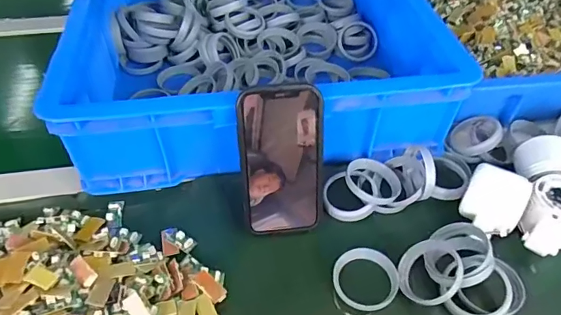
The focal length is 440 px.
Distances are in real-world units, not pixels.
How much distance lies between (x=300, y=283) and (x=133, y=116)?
0.723 feet

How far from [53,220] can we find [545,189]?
493 mm

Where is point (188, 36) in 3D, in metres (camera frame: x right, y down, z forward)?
(-0.130, -0.170, 0.621)

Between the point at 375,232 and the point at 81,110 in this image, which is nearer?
the point at 81,110

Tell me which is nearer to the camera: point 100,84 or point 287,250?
point 287,250

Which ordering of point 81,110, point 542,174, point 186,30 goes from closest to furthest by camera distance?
point 81,110 < point 542,174 < point 186,30

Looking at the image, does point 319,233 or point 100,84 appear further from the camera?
point 100,84

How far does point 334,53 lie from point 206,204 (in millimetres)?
322

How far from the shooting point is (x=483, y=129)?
52.8 cm

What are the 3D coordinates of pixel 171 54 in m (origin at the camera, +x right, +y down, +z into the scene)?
(-0.160, -0.150, 0.646)

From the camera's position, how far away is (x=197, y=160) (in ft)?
1.57

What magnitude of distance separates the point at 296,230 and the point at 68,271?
213 mm

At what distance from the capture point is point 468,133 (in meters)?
0.53

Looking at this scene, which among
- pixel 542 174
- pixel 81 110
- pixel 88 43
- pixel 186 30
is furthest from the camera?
pixel 186 30

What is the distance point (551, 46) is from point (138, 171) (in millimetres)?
597

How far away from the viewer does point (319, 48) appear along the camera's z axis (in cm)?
68.3

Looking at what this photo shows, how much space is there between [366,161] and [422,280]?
0.14m

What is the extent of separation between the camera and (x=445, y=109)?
47.0 cm

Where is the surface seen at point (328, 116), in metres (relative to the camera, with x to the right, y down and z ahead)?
(0.046, -0.039, 0.422)

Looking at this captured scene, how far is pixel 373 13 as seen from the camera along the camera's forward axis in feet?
2.20

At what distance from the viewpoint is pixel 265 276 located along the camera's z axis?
0.41 meters

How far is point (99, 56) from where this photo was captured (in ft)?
1.80

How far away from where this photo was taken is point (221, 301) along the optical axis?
390 mm
